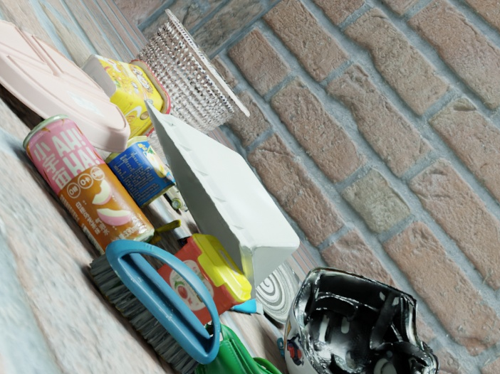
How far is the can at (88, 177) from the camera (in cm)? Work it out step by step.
Opposite edges: (48, 118), (141, 241)
True size ≈ 15.1 cm
Apparent size = √((141 - 48)² + (241 - 118)²) = 154 px
Focal length ≈ 650 px
Distance from the camera = focal length × true size / apparent size = 650 × 15.1 / 154 = 63.7 cm
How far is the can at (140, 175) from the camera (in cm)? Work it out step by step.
Opposite edges: (128, 140), (166, 192)
True size ≈ 9.0 cm
Apparent size = √((166 - 128)² + (192 - 140)²) = 64 px
Distance from the camera = focal length × true size / apparent size = 650 × 9.0 / 64 = 91.4 cm
